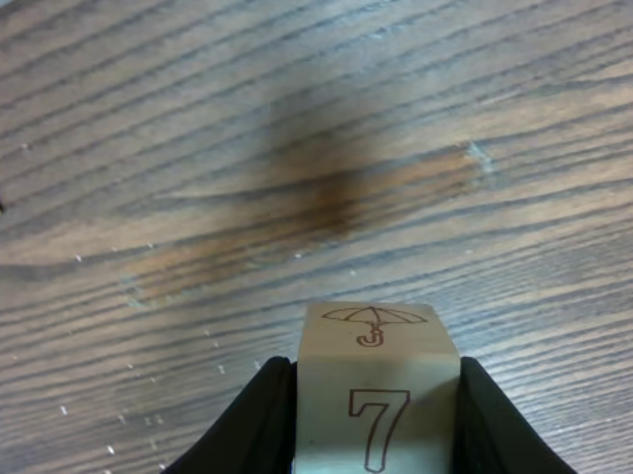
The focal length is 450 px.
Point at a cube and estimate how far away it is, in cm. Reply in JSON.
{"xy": [377, 354], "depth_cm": 8.2}
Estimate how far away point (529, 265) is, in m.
0.16
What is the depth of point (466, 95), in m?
0.15
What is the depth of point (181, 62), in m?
0.14
